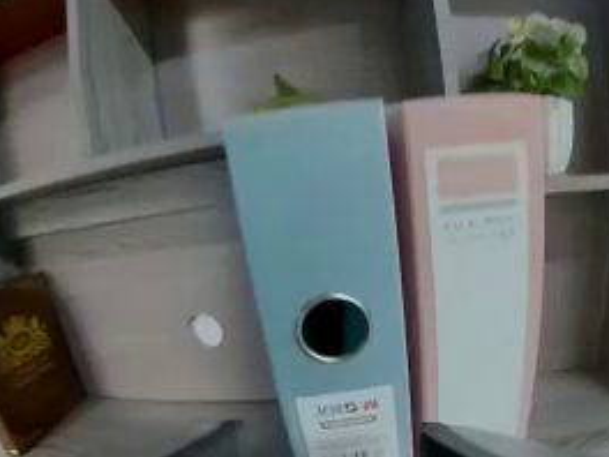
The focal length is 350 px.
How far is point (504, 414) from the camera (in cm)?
15.9
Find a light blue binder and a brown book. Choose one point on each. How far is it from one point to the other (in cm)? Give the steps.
Light blue binder: at (328, 351), depth ~ 14.0 cm
Brown book: at (14, 361), depth ~ 37.5 cm
Difference in the image plane ~ 44.9 cm
Depth difference = 37.5 - 14.0 = 23.5 cm
Distance = sqrt(difference in the image plane**2 + depth difference**2) = sqrt(44.9**2 + 23.5**2) = 50.7 cm
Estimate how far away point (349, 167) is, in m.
0.120
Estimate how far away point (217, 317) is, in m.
0.446
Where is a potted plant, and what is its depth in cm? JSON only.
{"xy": [538, 54], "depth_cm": 24.3}
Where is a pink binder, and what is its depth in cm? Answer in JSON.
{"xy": [480, 282], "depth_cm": 13.8}
